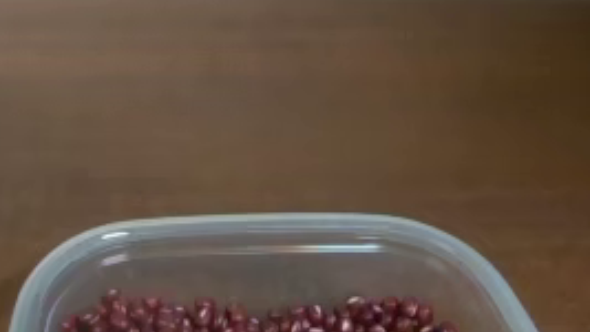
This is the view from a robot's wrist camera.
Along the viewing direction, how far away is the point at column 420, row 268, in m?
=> 0.268 m
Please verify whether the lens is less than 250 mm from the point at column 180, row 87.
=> no
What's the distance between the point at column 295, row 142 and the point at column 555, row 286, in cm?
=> 16.3 cm
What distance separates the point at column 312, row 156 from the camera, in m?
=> 0.430 m
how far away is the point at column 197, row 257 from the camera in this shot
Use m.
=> 0.257 m
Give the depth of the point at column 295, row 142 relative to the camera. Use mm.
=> 441 mm
